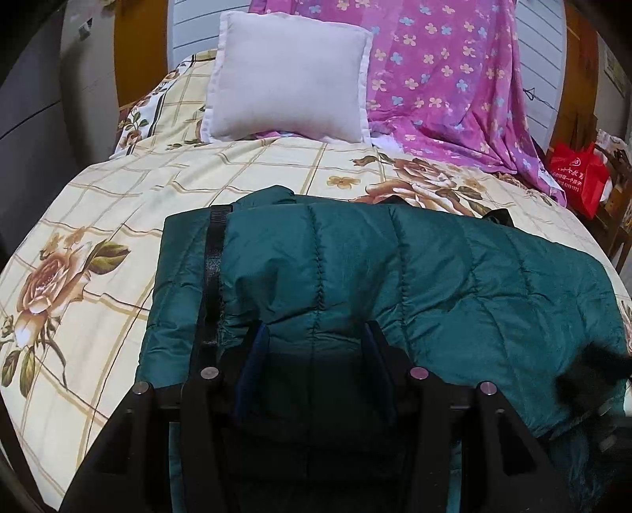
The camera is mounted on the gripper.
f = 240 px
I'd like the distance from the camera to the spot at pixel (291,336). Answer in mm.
113
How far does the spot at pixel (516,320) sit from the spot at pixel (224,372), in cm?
17.2
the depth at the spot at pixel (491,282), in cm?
13.2
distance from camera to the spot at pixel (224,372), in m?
0.076
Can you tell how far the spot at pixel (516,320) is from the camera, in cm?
11.8
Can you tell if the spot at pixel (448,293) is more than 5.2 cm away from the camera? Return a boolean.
true
